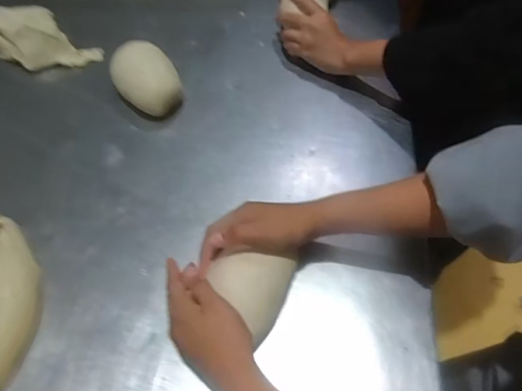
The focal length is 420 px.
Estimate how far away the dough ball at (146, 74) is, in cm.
61.3
